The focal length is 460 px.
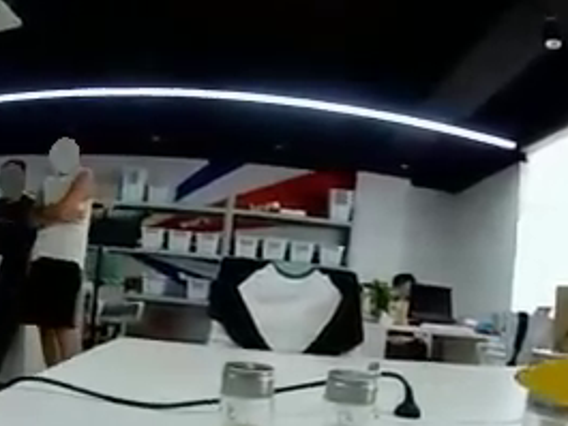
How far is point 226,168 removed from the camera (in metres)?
5.329

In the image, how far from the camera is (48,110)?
14.812 ft

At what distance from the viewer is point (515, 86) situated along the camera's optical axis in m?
3.130

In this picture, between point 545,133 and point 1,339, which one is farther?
point 545,133

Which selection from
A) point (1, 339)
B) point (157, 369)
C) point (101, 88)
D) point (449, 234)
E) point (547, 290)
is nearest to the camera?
point (157, 369)

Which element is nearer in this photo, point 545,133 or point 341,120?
point 545,133

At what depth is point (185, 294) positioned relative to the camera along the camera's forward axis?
5.005m

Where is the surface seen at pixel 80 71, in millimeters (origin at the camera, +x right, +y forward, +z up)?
(-1775, 3585, 1326)

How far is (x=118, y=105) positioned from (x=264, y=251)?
2296 mm

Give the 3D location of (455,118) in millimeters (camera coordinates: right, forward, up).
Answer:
(1519, 3876, 918)

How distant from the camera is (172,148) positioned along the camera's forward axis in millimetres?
5315

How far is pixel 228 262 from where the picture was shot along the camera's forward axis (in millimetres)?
1399

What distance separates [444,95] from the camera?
11.554ft

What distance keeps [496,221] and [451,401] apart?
416.7 cm

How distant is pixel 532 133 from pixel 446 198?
1.599 m

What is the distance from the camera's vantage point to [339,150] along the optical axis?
526.5 cm

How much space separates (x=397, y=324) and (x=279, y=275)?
1929 mm

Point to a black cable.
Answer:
[123,401]
